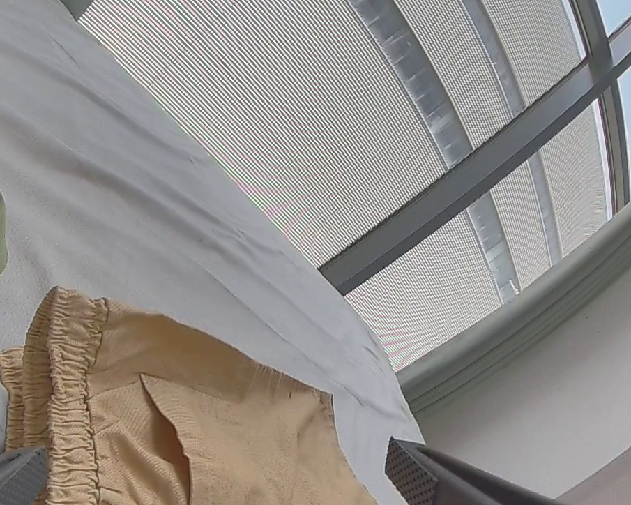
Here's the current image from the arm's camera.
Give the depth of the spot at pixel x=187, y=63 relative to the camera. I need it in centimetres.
About 101.7 cm.
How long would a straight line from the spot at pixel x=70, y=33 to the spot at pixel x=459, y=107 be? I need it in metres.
About 1.361 m.
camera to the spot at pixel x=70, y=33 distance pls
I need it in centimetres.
About 61.6 cm.
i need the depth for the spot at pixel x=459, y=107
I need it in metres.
About 1.407 m.
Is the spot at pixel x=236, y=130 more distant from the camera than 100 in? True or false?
False.
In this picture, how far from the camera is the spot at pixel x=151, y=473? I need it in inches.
About 6.1 in.
